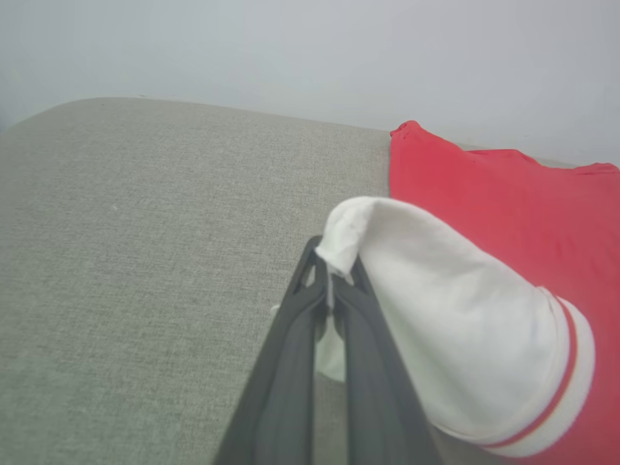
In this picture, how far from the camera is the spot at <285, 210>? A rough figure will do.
Its depth is about 257 mm.
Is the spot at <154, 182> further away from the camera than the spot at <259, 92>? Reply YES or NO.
NO
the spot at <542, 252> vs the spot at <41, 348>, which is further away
The spot at <542, 252> is the farther one.
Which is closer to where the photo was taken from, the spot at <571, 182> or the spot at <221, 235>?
the spot at <221, 235>
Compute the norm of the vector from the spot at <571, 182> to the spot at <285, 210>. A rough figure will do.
Just about 350 mm.
